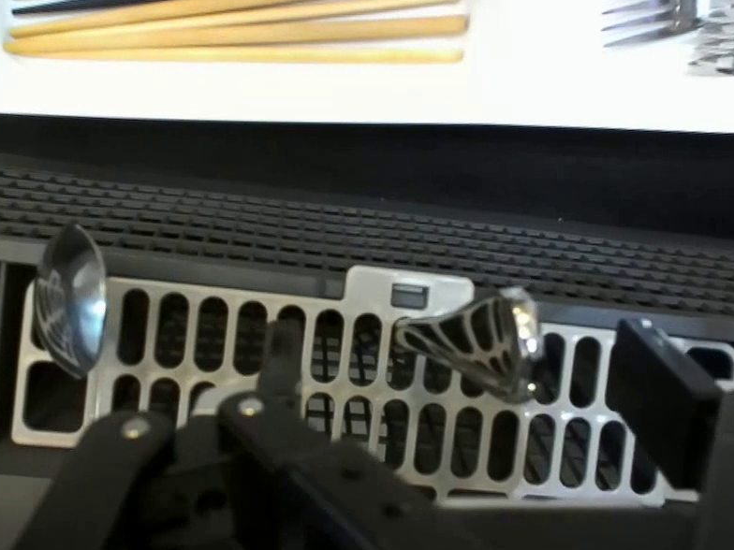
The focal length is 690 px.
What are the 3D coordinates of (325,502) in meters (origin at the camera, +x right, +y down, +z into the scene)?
(-0.006, 0.030, 0.089)

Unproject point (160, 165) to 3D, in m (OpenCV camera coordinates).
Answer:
(-0.099, -0.053, 0.327)

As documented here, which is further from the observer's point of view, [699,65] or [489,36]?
[699,65]

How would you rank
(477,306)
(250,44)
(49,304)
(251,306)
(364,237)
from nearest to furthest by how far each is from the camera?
(49,304) < (477,306) < (251,306) < (364,237) < (250,44)

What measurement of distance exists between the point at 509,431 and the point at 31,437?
15.5cm

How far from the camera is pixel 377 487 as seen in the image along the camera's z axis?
0.295 ft

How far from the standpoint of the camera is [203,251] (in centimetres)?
23.5

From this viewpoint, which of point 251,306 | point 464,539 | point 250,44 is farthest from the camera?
point 250,44

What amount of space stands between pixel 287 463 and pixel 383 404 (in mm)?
123

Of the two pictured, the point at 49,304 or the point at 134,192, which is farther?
the point at 134,192

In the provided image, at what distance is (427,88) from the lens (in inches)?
11.94

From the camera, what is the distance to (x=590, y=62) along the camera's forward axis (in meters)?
0.311

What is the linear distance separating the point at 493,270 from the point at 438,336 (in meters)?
0.070

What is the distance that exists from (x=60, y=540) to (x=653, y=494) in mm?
203

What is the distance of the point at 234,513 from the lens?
0.116 m

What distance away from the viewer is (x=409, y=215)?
321 millimetres

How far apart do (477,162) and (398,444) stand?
0.548 feet

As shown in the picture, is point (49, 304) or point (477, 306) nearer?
point (49, 304)

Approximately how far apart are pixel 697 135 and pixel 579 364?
0.175 metres

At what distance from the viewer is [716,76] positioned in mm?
321

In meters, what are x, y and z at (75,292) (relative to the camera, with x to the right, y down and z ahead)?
(-0.070, 0.004, 0.162)

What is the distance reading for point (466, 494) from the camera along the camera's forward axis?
0.227 m

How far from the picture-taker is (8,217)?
0.786 ft
